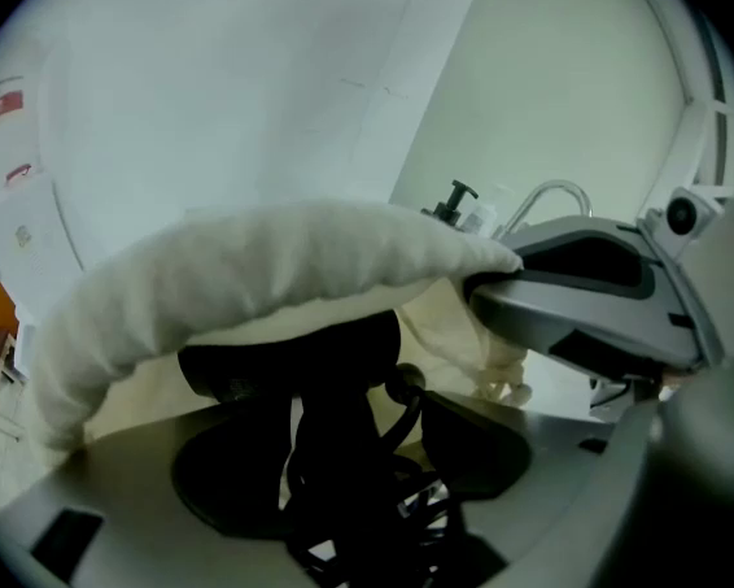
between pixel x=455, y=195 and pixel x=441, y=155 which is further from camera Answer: Pixel x=441, y=155.
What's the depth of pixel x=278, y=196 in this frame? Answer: Roughly 34.4 centimetres.
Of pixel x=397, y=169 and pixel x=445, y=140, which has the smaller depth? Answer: Pixel x=397, y=169.
